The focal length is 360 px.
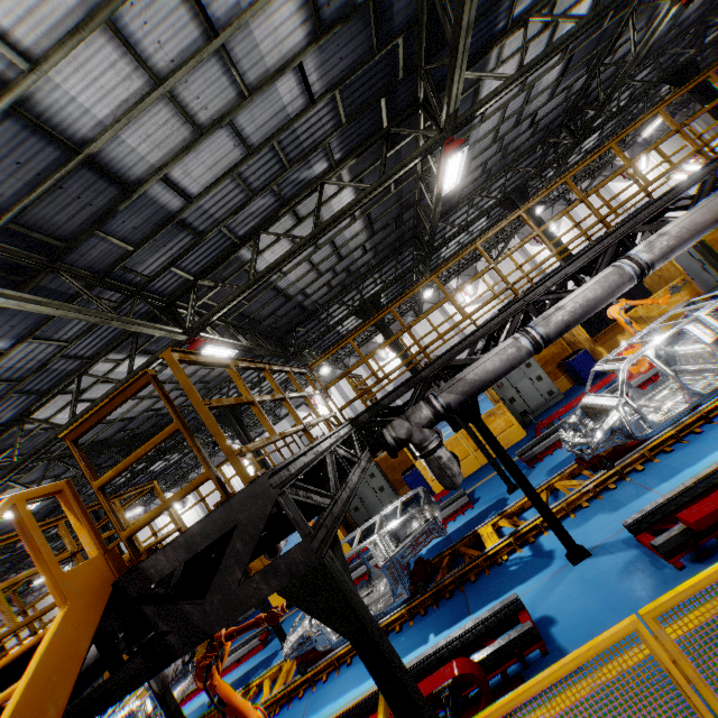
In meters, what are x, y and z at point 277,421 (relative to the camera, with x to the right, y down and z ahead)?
(-7.06, 5.40, 31.14)

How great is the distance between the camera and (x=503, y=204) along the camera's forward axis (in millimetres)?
15227

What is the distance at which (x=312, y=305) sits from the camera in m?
15.2

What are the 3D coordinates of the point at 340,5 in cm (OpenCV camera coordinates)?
(-27, -524, 531)

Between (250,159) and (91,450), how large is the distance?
12.8 meters

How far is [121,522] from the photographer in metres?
3.13

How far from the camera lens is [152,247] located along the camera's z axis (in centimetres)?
706

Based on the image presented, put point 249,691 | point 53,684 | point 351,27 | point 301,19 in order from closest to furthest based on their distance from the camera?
point 53,684 → point 301,19 → point 351,27 → point 249,691

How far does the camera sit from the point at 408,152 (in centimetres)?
982

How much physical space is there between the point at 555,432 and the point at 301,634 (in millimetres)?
8872

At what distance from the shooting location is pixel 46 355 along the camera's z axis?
7.82 metres

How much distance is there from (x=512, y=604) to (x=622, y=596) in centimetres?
158

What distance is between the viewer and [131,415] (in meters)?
13.5

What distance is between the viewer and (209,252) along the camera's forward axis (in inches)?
325

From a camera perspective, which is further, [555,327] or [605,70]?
[605,70]

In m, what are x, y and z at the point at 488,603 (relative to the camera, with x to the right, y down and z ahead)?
(2.39, 4.50, 6.62)

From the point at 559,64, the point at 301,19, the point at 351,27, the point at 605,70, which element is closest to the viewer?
the point at 301,19

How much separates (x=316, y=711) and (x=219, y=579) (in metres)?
6.59

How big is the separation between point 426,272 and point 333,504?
15.7m

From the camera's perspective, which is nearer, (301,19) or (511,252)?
(301,19)

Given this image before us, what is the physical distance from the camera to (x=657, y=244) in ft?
19.1

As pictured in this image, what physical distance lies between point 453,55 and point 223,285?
6.39 m

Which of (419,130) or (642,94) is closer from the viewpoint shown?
(419,130)
